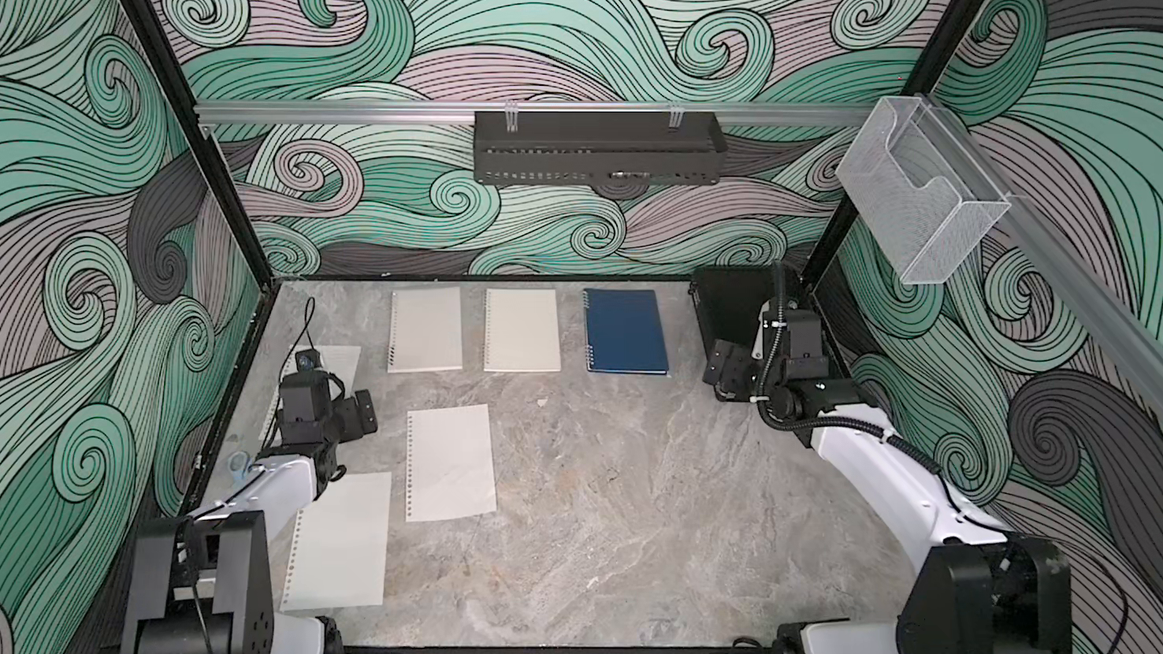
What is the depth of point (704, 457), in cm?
96.7
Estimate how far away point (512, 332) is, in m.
1.131
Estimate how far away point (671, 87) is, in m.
0.957
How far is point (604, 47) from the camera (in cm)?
90.6
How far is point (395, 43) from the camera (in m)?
0.901
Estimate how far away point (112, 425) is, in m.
0.813
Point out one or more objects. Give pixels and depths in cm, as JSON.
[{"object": "near open spiral notebook", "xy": [521, 325], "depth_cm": 115.1}]
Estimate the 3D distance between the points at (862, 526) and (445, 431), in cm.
68.2
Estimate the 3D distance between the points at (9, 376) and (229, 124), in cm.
55.0
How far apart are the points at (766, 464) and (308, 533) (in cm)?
74.9
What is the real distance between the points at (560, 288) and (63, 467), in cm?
87.4
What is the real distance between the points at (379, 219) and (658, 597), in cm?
85.0
